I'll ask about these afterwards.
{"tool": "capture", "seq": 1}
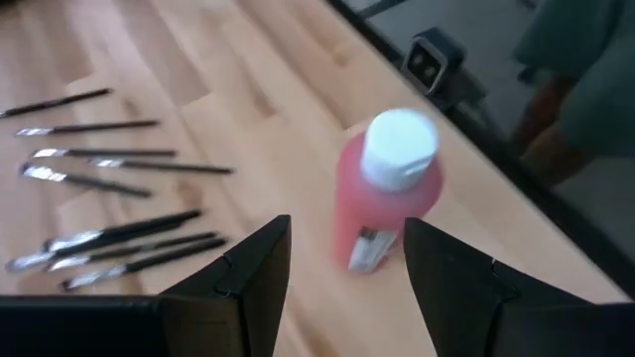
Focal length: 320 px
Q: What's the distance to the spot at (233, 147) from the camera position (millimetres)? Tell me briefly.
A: The depth is 316 millimetres.
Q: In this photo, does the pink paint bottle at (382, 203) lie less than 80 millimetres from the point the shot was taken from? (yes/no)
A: no
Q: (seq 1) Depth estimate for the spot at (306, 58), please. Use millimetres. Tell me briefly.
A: That's 367 millimetres.
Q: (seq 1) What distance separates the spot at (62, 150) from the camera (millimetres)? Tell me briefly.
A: Around 314 millimetres.
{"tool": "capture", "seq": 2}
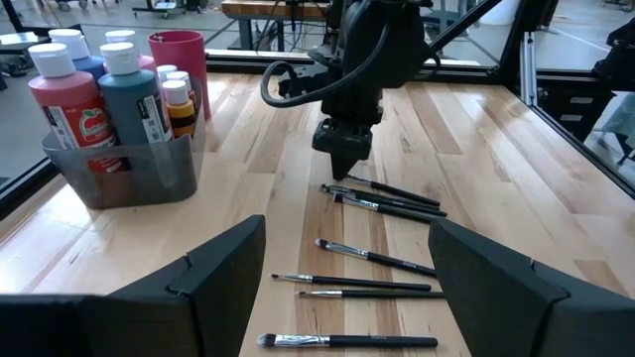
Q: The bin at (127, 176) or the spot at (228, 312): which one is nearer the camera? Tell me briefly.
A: The spot at (228, 312), it seems.
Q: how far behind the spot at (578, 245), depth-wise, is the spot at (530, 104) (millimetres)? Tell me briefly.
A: It's 295 millimetres deeper.
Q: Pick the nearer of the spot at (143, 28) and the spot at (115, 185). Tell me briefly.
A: The spot at (115, 185) is closest.
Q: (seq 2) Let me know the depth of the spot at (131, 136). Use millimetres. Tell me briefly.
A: The camera is 318 millimetres from the spot at (131, 136).
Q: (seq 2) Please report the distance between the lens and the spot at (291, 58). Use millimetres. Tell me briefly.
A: Around 771 millimetres.
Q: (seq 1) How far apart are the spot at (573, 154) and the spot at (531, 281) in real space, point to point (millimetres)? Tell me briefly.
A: Close to 866 millimetres.
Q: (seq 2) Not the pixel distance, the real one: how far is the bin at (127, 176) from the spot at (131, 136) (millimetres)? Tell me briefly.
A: I'd say 46 millimetres.
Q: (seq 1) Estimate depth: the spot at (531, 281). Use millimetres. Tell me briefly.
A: The depth is 64 millimetres.
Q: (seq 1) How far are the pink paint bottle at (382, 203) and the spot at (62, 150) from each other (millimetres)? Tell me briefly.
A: Somewhere around 333 millimetres.
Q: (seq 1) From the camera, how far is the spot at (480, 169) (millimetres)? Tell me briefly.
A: About 302 millimetres from the camera.
